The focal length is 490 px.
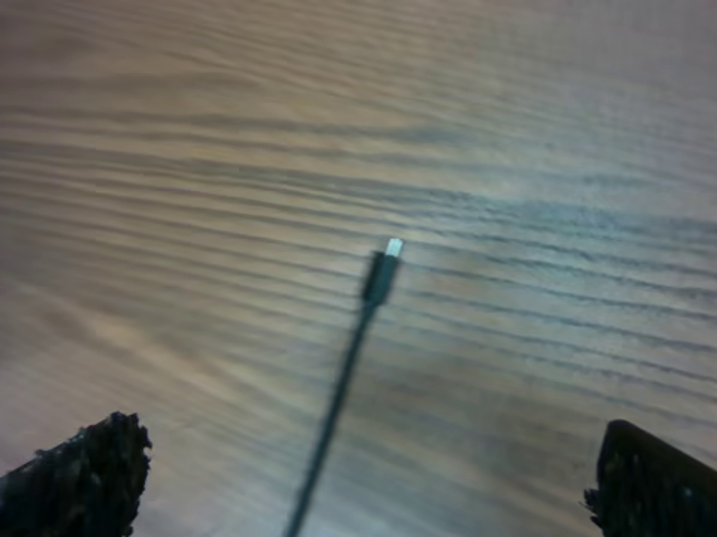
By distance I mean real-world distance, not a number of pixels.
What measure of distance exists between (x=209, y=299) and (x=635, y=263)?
17.4 cm

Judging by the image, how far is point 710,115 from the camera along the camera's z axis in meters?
0.176

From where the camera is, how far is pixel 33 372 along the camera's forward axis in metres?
0.230

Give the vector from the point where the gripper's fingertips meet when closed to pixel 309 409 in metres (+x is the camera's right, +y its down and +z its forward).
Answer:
(-0.023, 0.024, 0.106)

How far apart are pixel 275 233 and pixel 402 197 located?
2.22 inches

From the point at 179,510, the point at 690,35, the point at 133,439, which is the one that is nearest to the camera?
the point at 133,439

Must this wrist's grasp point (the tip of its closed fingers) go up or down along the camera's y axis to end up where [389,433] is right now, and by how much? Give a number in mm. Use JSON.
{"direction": "down", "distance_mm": 32}

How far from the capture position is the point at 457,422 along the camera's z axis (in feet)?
0.616

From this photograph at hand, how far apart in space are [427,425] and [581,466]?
0.059 meters

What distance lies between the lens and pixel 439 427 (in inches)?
7.44

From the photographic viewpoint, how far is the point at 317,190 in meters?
0.206

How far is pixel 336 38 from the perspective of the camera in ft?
0.688

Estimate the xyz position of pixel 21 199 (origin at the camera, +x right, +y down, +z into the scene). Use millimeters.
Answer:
(-163, -34, 238)

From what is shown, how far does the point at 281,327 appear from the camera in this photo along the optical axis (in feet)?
0.675

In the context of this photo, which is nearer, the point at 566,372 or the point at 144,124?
the point at 566,372

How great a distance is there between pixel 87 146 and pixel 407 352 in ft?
0.584

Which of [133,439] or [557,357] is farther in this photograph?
[557,357]

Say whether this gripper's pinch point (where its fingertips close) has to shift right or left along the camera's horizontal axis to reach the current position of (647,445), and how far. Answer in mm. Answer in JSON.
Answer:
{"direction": "right", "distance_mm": 45}

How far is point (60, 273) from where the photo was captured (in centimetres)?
23.1

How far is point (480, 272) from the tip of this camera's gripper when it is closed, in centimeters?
11.0

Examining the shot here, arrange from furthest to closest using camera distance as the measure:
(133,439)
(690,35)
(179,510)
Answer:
(179,510)
(690,35)
(133,439)

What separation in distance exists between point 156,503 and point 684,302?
0.230 m

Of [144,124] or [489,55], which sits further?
[144,124]

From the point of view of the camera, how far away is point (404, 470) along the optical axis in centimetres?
19.1

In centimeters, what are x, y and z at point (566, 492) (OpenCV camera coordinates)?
(7.8, 8.4, 17.7)

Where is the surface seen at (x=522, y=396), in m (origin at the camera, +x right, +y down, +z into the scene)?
(0.063, 0.049, 0.183)

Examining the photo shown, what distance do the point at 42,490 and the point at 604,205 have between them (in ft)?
0.614
